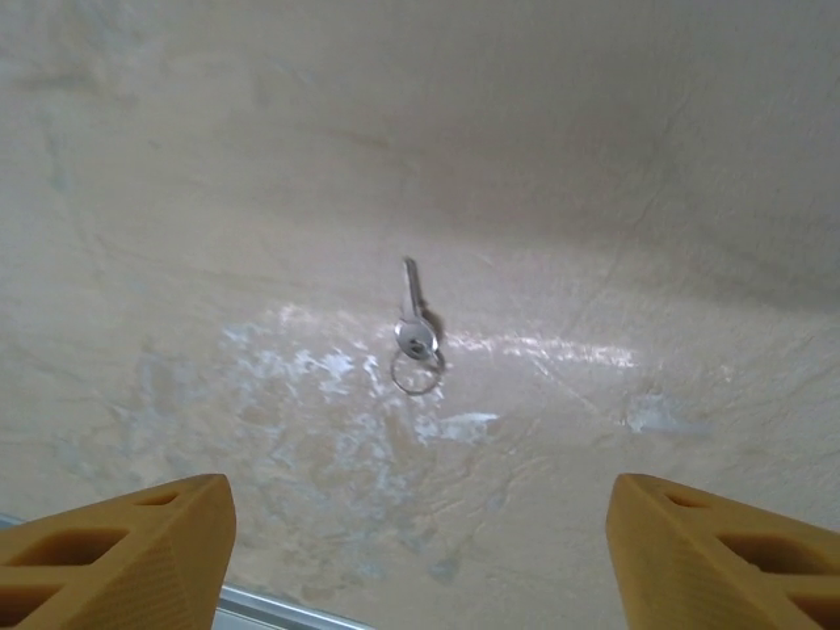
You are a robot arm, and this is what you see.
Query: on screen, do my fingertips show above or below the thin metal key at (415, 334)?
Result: below
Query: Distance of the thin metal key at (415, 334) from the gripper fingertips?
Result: 70 millimeters
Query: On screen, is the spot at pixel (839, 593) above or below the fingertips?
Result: below
